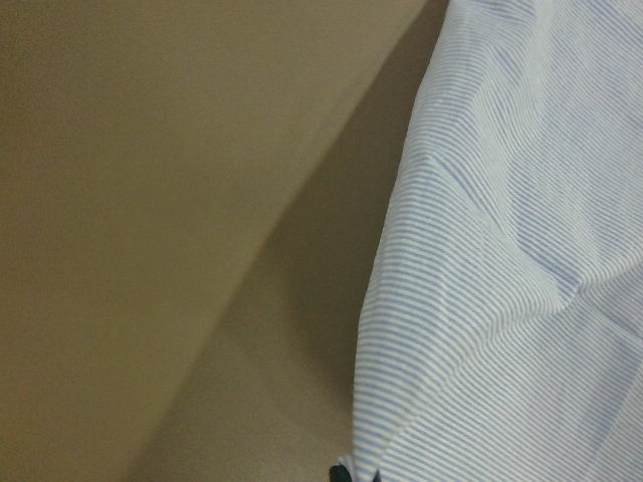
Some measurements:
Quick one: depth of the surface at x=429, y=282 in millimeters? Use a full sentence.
Seen from the camera, the surface at x=429, y=282 lies at a depth of 189 millimetres.
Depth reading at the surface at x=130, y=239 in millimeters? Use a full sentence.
The surface at x=130, y=239 sits 214 millimetres from the camera.
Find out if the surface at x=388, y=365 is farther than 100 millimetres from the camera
Yes.
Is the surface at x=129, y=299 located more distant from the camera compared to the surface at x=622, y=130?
No.
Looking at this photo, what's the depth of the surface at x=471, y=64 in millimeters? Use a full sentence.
The distance from the camera to the surface at x=471, y=64 is 234 millimetres.
